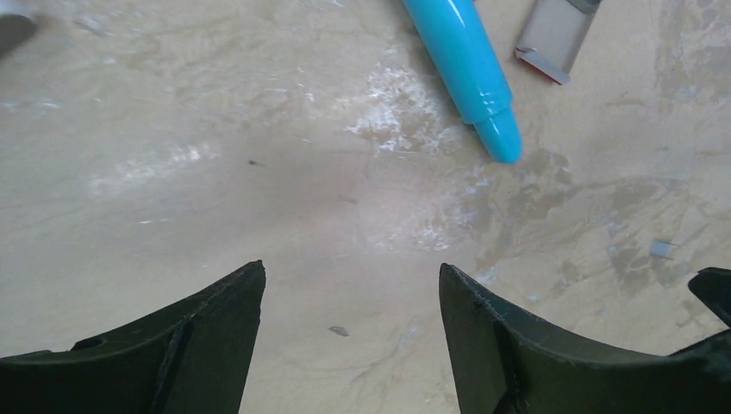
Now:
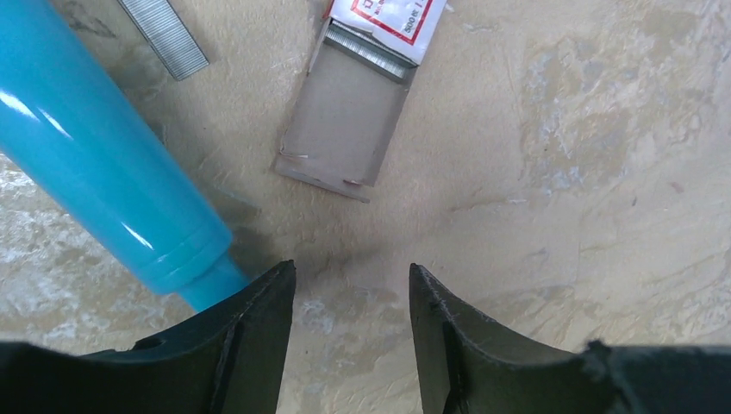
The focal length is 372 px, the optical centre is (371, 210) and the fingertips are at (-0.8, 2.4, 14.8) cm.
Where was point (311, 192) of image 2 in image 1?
[527, 79]
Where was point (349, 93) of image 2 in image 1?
[557, 17]
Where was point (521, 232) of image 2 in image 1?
[652, 130]
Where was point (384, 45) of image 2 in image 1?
out of view
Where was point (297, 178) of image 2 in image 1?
[529, 62]
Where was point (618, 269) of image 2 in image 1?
[724, 175]
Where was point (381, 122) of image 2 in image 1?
[572, 37]
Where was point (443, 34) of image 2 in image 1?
out of view
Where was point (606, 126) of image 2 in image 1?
[717, 57]
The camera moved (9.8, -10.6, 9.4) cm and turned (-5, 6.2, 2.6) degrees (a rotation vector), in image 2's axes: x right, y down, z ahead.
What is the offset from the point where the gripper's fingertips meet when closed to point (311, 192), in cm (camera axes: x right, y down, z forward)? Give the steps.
Match in image 1: (527, 79)
Lens distortion: small
Corrected for the turn = (527, 79) rotated by (5, -6.2, -2.6) degrees = (479, 41)
Disparity in x = 479 - 311 = 168 px
Pixels from centre = 479 - 371 = 108 px
Depth = (focal length × move right - pixels from centre × move ahead) / disparity = (372 × 9.8 - 108 × 9.4) / 168 = (3645.6 - 1015.2) / 168 = 2630.4 / 168 = 15.7 cm
Right of the camera = (x - centre x) × depth / focal length = (311 - 371) × 15.7 / 372 = -2.5 cm
Down from the camera = (y - centre y) × depth / focal length = (192 - 210) × 15.7 / 372 = -0.8 cm
From the fingertips = (right, down, depth) - fingertips = (-2.5, -0.8, 15.7) - (-0.8, 2.4, 14.8) = (-1.7, -3.2, 0.9) cm
Would closing now pinch that exact spot? no
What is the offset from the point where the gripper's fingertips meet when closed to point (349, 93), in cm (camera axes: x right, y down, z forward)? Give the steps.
Match in image 1: (557, 17)
Lens distortion: small
Corrected for the turn = (557, 17) rotated by (5, -6.2, -2.6) degrees = (507, -24)
Disparity in x = 507 - 349 = 158 px
Pixels from centre = 507 - 371 = 136 px
Depth = (focal length × move right - pixels from centre × move ahead) / disparity = (372 × 9.8 - 136 × 9.4) / 158 = (3645.6 - 1278.4) / 158 = 2367.2 / 158 = 15.0 cm
Right of the camera = (x - centre x) × depth / focal length = (349 - 371) × 15.0 / 372 = -0.9 cm
Down from the camera = (y - centre y) × depth / focal length = (93 - 210) × 15.0 / 372 = -4.7 cm
From the fingertips = (right, down, depth) - fingertips = (-0.9, -4.7, 15.0) - (-0.8, 2.4, 14.8) = (-0.1, -7.1, 0.2) cm
Would closing now pinch that exact spot? no
